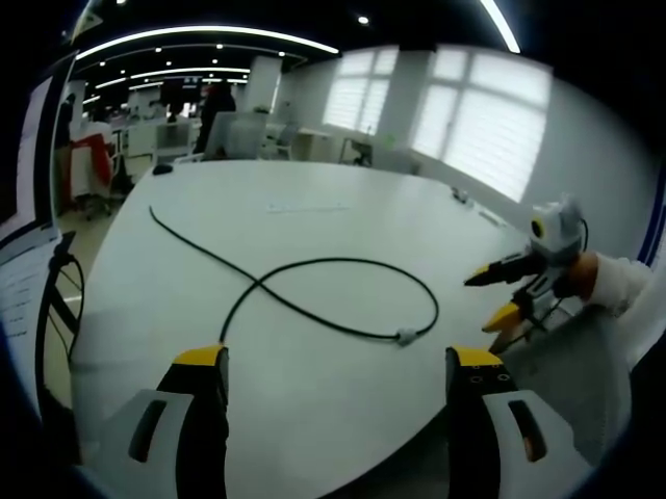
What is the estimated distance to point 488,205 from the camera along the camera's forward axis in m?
1.973

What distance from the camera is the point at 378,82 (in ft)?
8.881

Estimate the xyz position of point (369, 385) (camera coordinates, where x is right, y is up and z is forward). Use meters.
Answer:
(0.044, -0.174, 0.244)

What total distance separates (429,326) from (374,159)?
4.573 feet

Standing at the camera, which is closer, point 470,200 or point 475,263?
point 475,263

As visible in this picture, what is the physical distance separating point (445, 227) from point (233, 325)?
2.748 feet

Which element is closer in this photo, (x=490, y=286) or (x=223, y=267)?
(x=223, y=267)

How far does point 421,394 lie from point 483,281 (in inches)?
7.06

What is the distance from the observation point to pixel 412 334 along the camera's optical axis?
0.313 m

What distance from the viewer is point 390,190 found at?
1065 millimetres

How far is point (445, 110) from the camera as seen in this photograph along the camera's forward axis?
2064 millimetres

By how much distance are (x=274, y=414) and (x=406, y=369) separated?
191 mm

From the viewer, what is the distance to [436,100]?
2104 millimetres

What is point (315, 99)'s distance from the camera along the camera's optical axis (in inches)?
156.38

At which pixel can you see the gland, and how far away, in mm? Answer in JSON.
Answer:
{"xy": [405, 334], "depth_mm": 309}

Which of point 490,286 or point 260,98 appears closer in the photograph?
point 490,286

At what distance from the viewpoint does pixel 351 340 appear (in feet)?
0.988

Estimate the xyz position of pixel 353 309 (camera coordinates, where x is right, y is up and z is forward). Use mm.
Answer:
(29, -97, 354)
